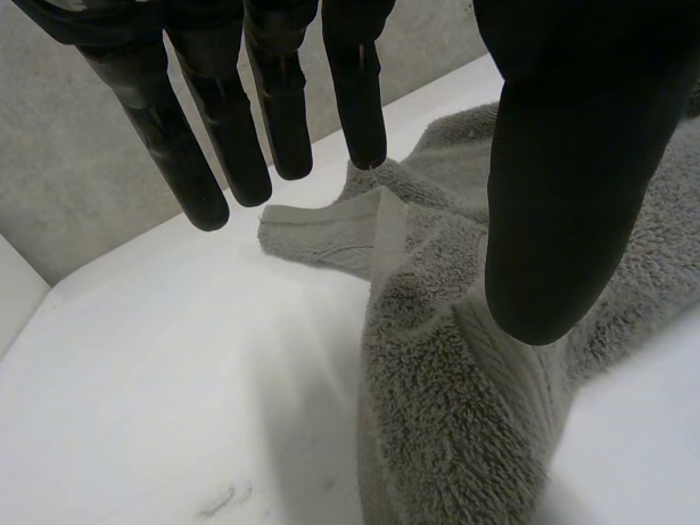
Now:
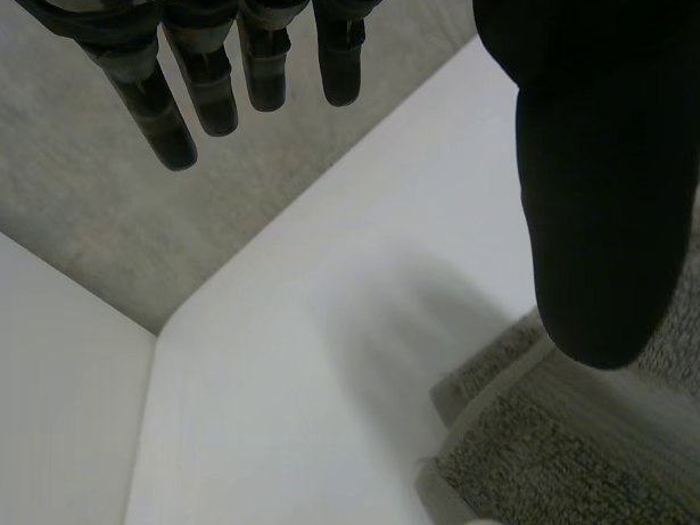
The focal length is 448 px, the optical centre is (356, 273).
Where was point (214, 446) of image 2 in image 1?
[65, 355]
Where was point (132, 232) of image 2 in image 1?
[54, 190]
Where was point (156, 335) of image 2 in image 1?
[51, 286]
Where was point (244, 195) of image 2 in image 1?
[164, 183]
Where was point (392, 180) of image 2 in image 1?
[278, 192]
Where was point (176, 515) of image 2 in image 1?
[13, 399]
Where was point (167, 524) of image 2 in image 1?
[3, 406]
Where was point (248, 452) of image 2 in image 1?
[89, 356]
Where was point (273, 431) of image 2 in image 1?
[114, 342]
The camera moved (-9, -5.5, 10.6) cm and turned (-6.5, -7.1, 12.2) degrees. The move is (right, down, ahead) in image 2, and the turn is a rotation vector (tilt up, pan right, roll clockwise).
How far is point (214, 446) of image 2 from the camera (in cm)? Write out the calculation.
Same point in image 1: (65, 355)
Lens distortion: small
Corrected for the turn = (65, 355) rotated by (6.5, 7.1, -12.2) degrees = (159, 349)
Parallax in y = 349 - 446 = -97 px
Pixels from centre = 349 - 273 = 76 px
Depth = (focal length * move down - pixels from centre * move ahead) / parallax = (448 * (-5.5) - 76 * 10.6) / (-97) = (-2464 - 805.6) / (-97) = -3269.6 / (-97) = 33.7 cm
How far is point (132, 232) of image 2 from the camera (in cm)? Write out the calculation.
Same point in image 1: (54, 190)
Lens distortion: small
Corrected for the turn = (54, 190) rotated by (6.5, 7.1, -12.2) degrees = (109, 202)
Parallax in y = 202 - 232 = -30 px
Pixels from centre = 202 - 273 = -71 px
Depth = (focal length * move down - pixels from centre * move ahead) / parallax = (448 * (-5.5) - (-71) * 10.6) / (-30) = (-2464 - (-752.6)) / (-30) = -1711.4 / (-30) = 57.0 cm
